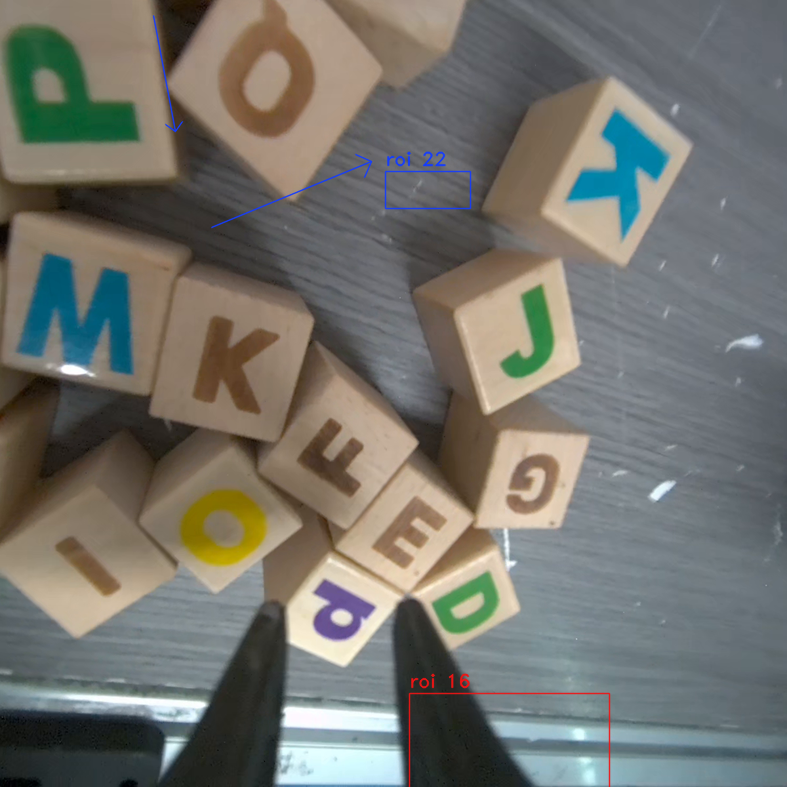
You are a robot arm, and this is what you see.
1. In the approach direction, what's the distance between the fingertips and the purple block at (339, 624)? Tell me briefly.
0.7 in more.
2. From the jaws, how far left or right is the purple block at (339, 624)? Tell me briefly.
Looks like 0.1 in to the right.
